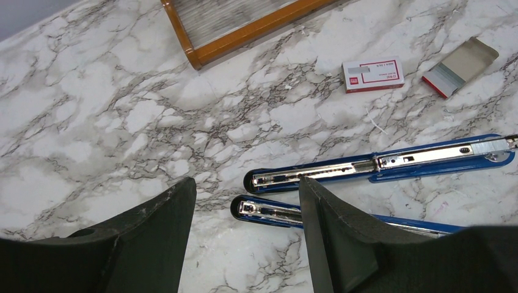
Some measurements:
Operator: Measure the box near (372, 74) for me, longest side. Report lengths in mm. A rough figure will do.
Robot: 69 mm
